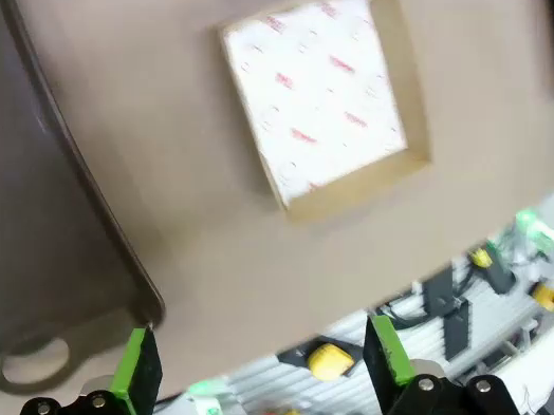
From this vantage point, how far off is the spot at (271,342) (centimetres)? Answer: 34.9cm
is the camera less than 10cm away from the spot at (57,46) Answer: No
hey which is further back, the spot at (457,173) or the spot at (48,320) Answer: The spot at (457,173)
